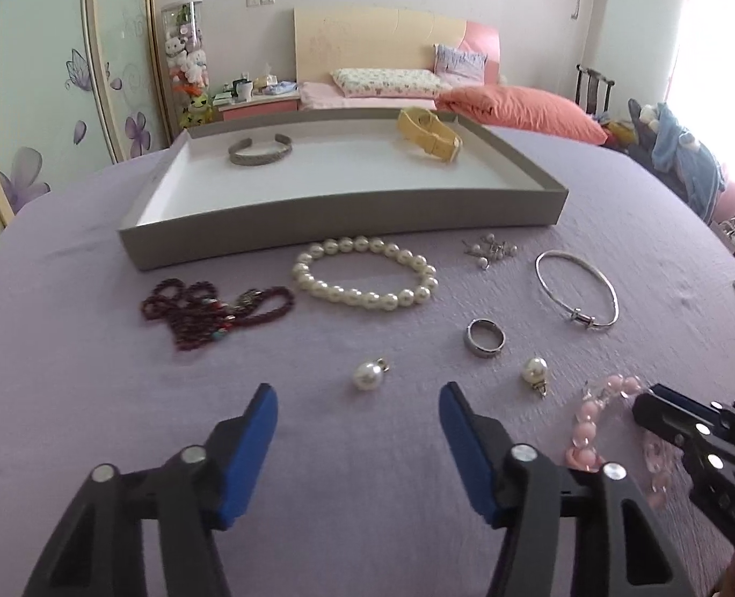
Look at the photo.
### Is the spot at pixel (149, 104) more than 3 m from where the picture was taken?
Nope.

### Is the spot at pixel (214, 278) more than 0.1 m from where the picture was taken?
Yep.

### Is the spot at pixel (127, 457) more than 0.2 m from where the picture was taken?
Nope.

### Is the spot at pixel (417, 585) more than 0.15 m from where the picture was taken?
Nope.

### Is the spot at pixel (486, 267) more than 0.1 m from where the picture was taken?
Yep.

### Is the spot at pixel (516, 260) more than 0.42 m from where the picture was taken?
Nope.

